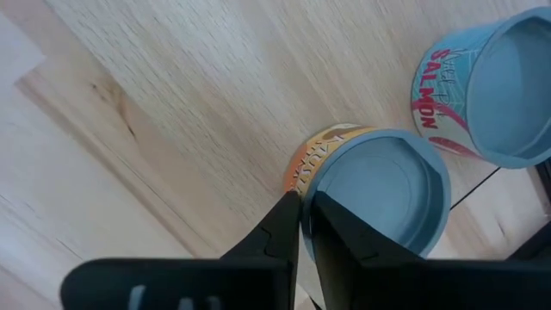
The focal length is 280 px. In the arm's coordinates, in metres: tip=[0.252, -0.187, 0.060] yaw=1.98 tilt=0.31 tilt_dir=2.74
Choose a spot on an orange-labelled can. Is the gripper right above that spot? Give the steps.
Orange-labelled can: at (378, 189)
Going straight down, the gripper lands at: (271, 168)
Error right in the picture: about 0.033 m
Error up in the picture: about 0.002 m
Picture right, in the arm's axes = (cos(yaw), sin(yaw)) = (cos(1.98), sin(1.98)) = (-0.398, 0.917)
Picture up, in the arm's axes = (-sin(yaw), cos(yaw)) = (-0.917, -0.398)
Move = error right * picture right + error up * picture up = 0.033 * (-0.398, 0.917) + 0.002 * (-0.917, -0.398) = (-0.015, 0.029) m
New position = tip + move = (0.252, -0.187) + (-0.015, 0.029) = (0.237, -0.158) m
Length of the move = sqrt((-0.015)^2 + 0.029^2) = 0.033 m
Lined up (within 0.02 m)? 0.033 >= 0.02, so no
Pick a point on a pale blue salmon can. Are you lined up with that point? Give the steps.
Pale blue salmon can: at (491, 86)
Going straight down, the gripper lands at: (271, 168)
Error right in the picture: about 0.094 m
Error up in the picture: about 0.048 m
Picture right, in the arm's axes = (cos(yaw), sin(yaw)) = (cos(1.98), sin(1.98)) = (-0.398, 0.917)
Picture up, in the arm's axes = (-sin(yaw), cos(yaw)) = (-0.917, -0.398)
Move = error right * picture right + error up * picture up = 0.094 * (-0.398, 0.917) + 0.048 * (-0.917, -0.398) = (-0.081, 0.067) m
New position = tip + move = (0.252, -0.187) + (-0.081, 0.067) = (0.171, -0.120) m
Length of the move = sqrt((-0.081)^2 + 0.067^2) = 0.105 m
Lined up (within 0.02 m)? 0.105 >= 0.02, so no
